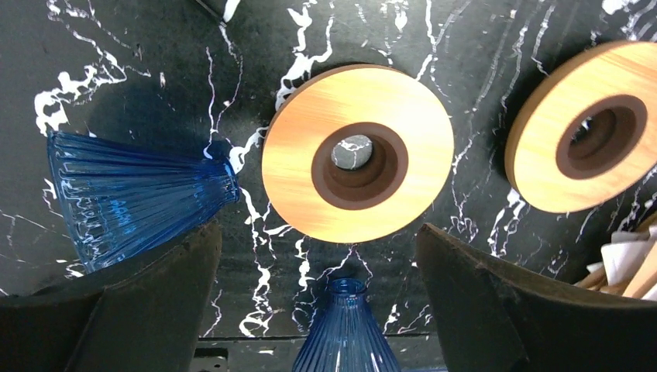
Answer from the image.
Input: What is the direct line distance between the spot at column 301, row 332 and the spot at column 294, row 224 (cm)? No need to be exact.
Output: They're about 16 centimetres apart.
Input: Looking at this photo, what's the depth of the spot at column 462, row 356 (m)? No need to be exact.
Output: It's 0.10 metres away.
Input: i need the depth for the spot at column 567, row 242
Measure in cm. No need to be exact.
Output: Its depth is about 31 centimetres.
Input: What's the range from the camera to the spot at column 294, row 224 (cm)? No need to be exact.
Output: Estimated at 22 centimetres.
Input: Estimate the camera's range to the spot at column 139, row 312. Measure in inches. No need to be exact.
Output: The camera is 3 inches from the spot at column 139, row 312.
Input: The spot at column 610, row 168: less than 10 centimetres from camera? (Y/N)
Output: N.
